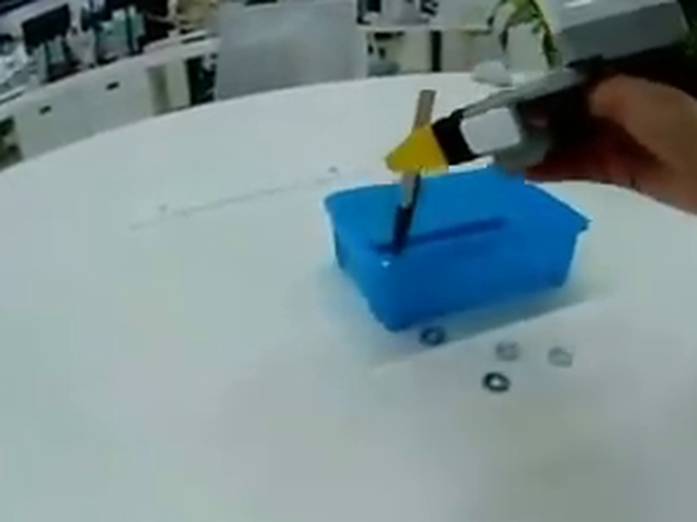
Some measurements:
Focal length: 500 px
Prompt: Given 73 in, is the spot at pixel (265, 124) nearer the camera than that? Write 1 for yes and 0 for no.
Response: 1

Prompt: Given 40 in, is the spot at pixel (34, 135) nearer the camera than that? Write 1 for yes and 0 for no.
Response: 0

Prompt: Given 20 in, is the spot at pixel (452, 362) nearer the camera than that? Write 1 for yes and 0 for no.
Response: 1

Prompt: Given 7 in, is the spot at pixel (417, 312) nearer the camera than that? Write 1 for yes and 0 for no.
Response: 0

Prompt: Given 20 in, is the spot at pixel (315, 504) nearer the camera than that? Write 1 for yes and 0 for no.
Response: 1

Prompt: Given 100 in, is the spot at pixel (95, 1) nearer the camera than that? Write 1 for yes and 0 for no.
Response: 0

